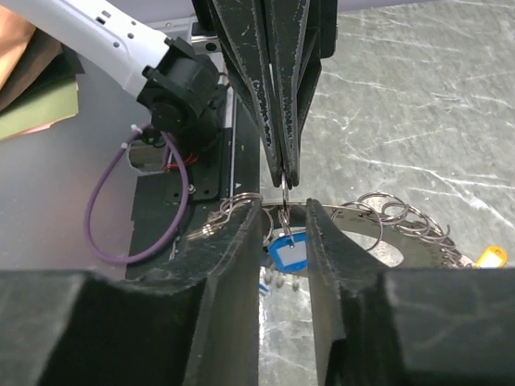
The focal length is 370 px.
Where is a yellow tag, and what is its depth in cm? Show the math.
Pixel: (494, 256)
Edges: (480, 256), (507, 256)
Apparent span = 507 − 480 = 27 px
Actual span ≈ 2.8 cm
Depth = focal length × actual span / apparent span = 370 × 2.8 / 27 = 38.4 cm
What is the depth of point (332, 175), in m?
0.47
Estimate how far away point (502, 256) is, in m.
0.39
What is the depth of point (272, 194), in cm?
46.6
